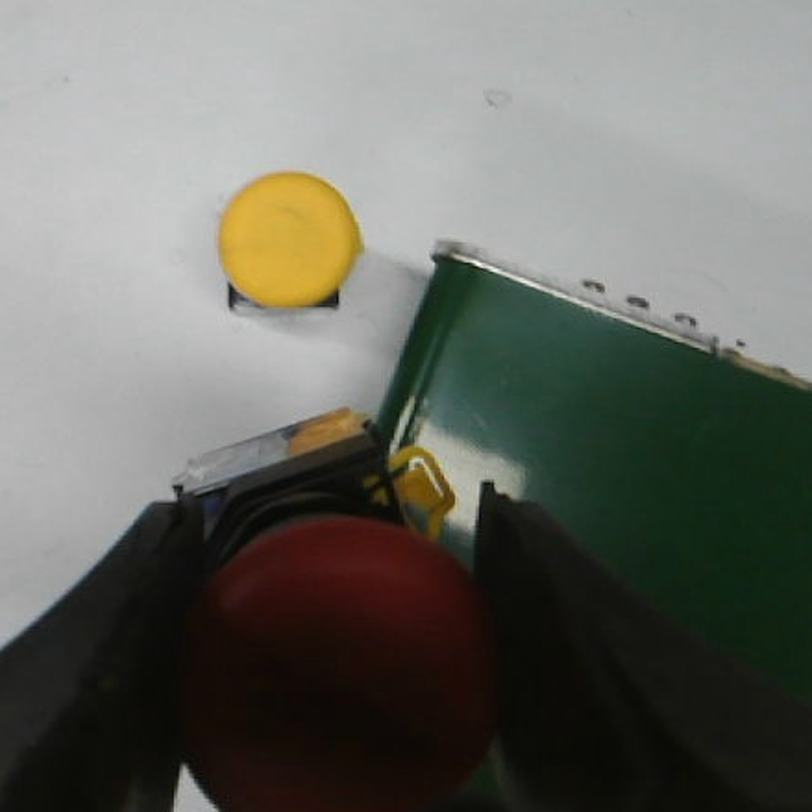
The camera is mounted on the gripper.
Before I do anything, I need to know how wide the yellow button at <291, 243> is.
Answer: 38 millimeters
